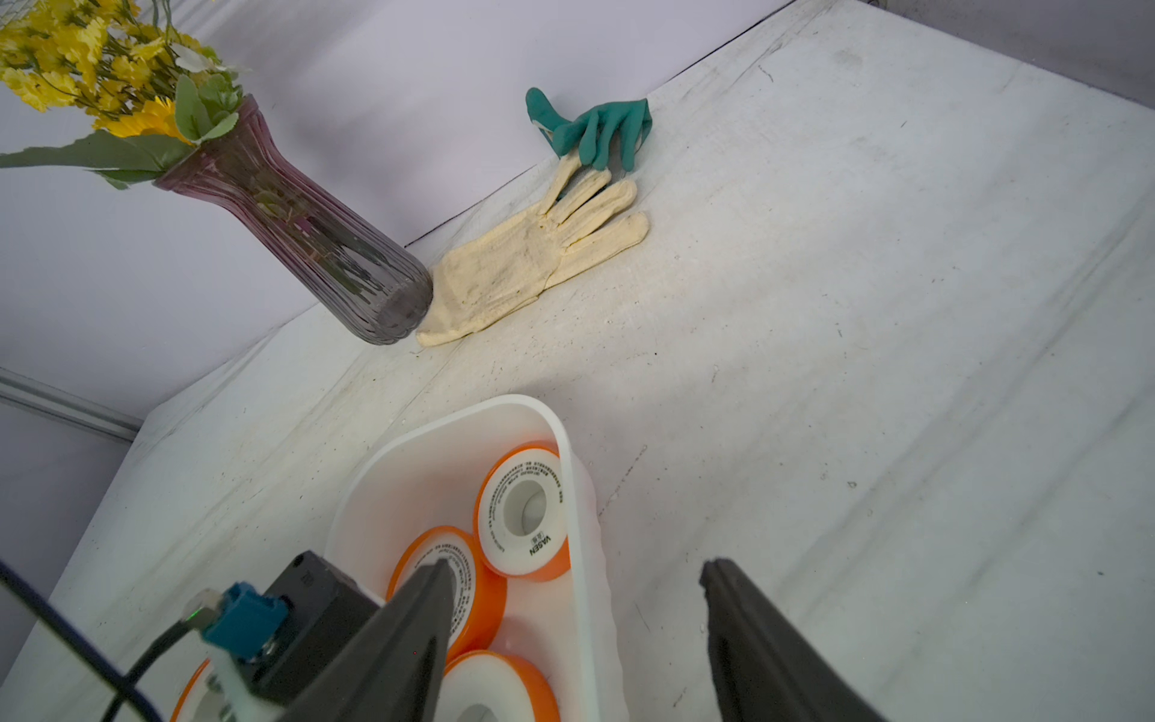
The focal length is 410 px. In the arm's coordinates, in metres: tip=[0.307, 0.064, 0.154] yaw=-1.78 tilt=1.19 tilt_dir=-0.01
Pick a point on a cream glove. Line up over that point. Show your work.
Cream glove: at (491, 277)
Where the gripper would land: (705, 643)
Gap right in the picture ≈ -0.156 m
Gap up in the picture ≈ 0.301 m
Picture right, in the arm's axes = (cos(yaw), sin(yaw)) = (cos(-1.78), sin(-1.78)) = (-0.208, -0.978)
Picture up, in the arm's axes = (-sin(yaw), cos(yaw)) = (0.978, -0.208)
Move = gap right * picture right + gap up * picture up = -0.156 * (-0.208, -0.978) + 0.301 * (0.978, -0.208) = (0.327, 0.090) m
Target = tip + move = (0.307, 0.064) + (0.327, 0.090) = (0.634, 0.154) m
Length of the move = sqrt(0.327^2 + 0.090^2) = 0.339 m
Lined up before moving (within 0.02 m)? 0.339 >= 0.02, so no
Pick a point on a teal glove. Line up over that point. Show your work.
Teal glove: at (623, 118)
Where the gripper would land: (705, 643)
Gap right in the picture ≈ 0.012 m (measured parallel to the ground, though from here the point appears left of the landing spot)
Gap up in the picture ≈ 0.397 m
Picture right, in the arm's axes = (cos(yaw), sin(yaw)) = (cos(-1.78), sin(-1.78)) = (-0.208, -0.978)
Picture up, in the arm's axes = (-sin(yaw), cos(yaw)) = (0.978, -0.208)
Move = gap right * picture right + gap up * picture up = 0.012 * (-0.208, -0.978) + 0.397 * (0.978, -0.208) = (0.386, -0.094) m
Target = tip + move = (0.307, 0.064) + (0.386, -0.094) = (0.693, -0.030) m
Length of the move = sqrt(0.386^2 + (-0.094)^2) = 0.397 m
Lined up before moving (within 0.02 m)? 0.397 >= 0.02, so no
